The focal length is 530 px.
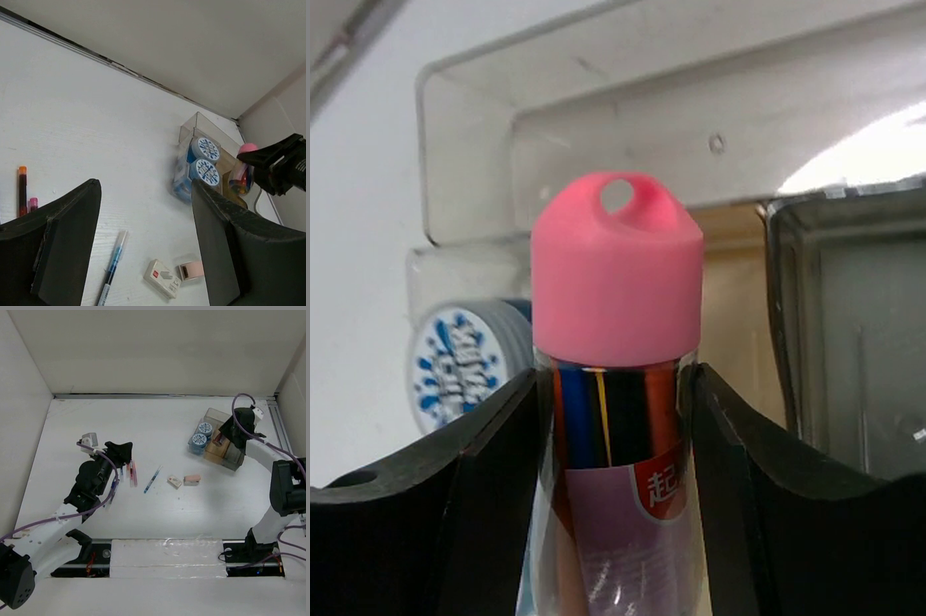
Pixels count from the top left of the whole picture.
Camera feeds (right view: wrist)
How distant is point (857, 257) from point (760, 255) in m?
0.038

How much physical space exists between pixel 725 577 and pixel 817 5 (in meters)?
0.212

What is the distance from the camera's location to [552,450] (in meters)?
0.126

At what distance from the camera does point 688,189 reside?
0.236m

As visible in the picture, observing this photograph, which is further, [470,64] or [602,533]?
[470,64]

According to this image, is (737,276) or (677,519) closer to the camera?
(677,519)

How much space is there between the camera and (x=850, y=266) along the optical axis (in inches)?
7.91

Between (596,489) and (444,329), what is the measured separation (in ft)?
0.368

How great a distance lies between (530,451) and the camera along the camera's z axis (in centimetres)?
12.3

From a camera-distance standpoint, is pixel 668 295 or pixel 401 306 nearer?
pixel 668 295

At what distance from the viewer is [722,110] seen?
0.226 m

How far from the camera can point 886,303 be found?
0.640 ft

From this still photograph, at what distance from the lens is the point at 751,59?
8.63 inches

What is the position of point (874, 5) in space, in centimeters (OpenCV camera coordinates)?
(9.7, -11.5, 19.5)

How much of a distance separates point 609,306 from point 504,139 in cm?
20.8

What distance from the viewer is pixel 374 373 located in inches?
13.71

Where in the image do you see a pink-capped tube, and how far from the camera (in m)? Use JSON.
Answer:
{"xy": [614, 292], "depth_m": 0.111}

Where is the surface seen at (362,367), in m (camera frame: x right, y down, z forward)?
(-0.169, 0.039, 0.353)
